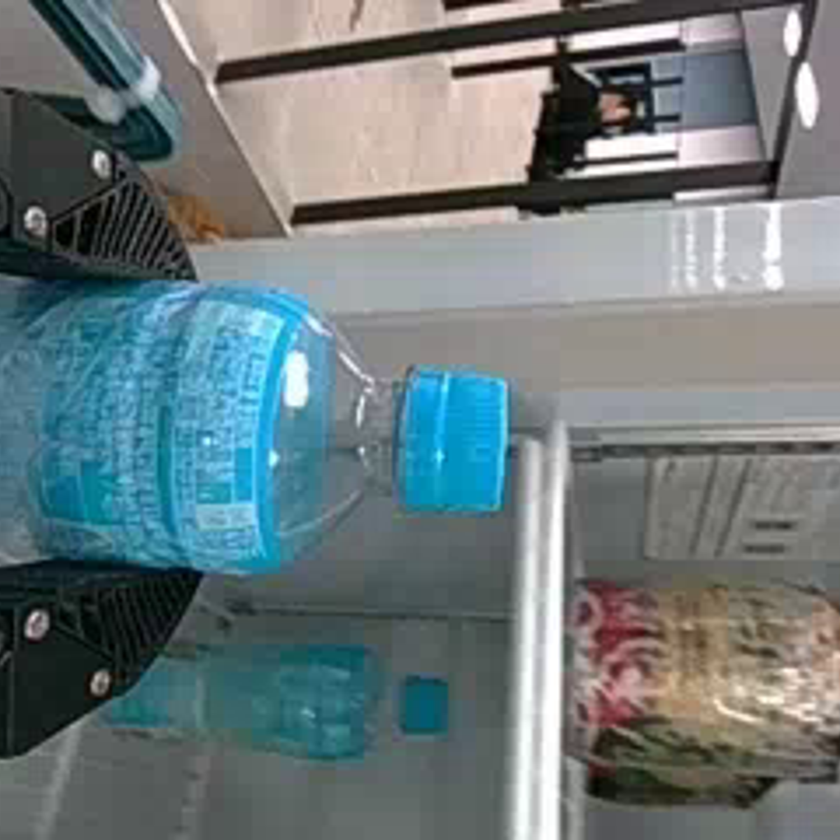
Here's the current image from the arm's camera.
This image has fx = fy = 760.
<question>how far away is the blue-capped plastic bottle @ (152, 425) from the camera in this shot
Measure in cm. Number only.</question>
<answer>14.6</answer>
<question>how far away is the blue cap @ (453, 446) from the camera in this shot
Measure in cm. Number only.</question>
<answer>16.6</answer>
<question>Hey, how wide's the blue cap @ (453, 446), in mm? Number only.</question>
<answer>23</answer>
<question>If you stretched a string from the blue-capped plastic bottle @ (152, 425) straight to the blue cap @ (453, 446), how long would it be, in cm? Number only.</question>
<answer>6.2</answer>
